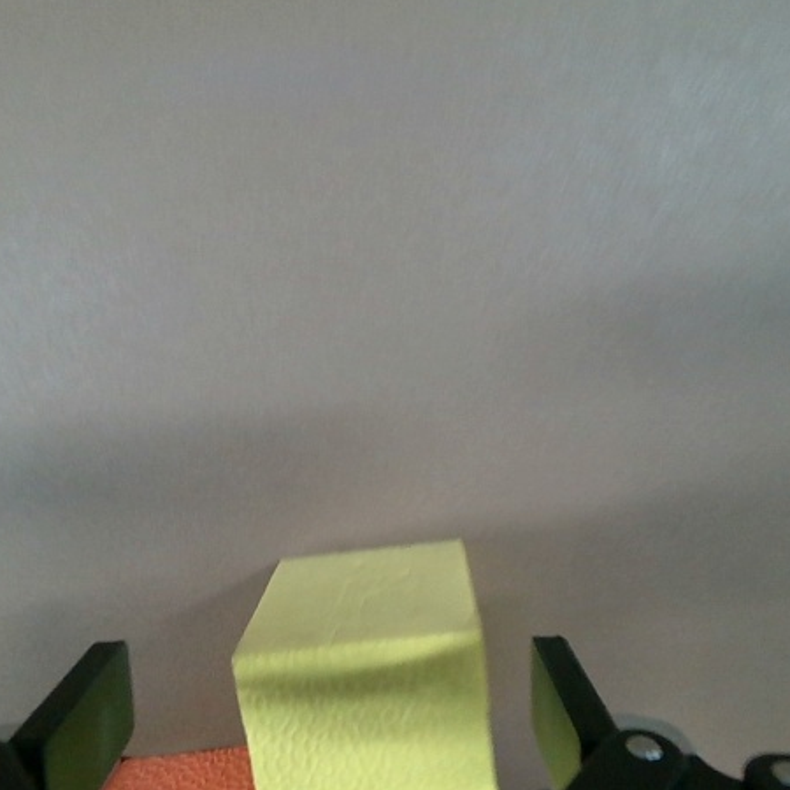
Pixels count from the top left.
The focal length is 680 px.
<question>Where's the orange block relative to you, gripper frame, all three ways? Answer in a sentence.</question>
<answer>The fingertips need to go 0.046 metres left, 0.071 metres down and 0.048 metres forward.</answer>
